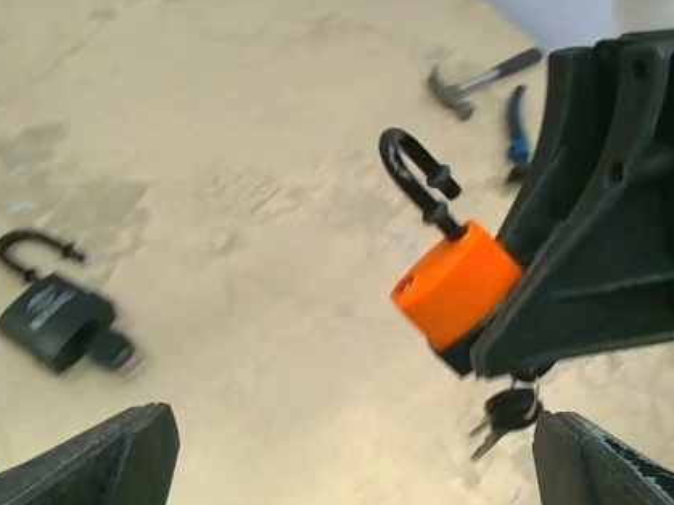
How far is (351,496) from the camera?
43.3cm

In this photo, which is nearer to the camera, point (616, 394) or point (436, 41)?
point (616, 394)

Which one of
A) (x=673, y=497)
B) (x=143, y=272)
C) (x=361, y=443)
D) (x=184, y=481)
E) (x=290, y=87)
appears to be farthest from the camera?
(x=290, y=87)

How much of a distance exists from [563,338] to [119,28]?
56.3 centimetres

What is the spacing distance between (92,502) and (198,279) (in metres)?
0.412

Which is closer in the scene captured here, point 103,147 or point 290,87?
point 103,147

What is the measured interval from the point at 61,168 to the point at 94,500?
48.8 cm

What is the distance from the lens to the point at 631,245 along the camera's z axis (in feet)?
0.760

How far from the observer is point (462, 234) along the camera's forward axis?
239mm

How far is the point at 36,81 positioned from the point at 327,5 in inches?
12.19

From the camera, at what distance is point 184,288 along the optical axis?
1.661 feet

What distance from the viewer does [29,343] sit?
1.421 ft

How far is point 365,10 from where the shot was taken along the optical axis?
0.770 meters

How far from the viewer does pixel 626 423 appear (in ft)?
1.659

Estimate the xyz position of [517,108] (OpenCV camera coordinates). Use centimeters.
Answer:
(18.2, -14.4, 69.6)

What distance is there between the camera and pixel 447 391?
494 mm

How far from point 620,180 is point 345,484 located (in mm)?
290

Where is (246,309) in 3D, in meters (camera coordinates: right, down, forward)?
(-0.064, 0.042, 0.506)

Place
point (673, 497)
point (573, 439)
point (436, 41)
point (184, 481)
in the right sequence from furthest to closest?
1. point (436, 41)
2. point (184, 481)
3. point (573, 439)
4. point (673, 497)

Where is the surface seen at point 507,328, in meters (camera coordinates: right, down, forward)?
(0.060, 0.027, 0.237)

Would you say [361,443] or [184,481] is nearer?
[184,481]

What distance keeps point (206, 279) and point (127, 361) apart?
86 mm

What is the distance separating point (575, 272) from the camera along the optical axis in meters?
0.234
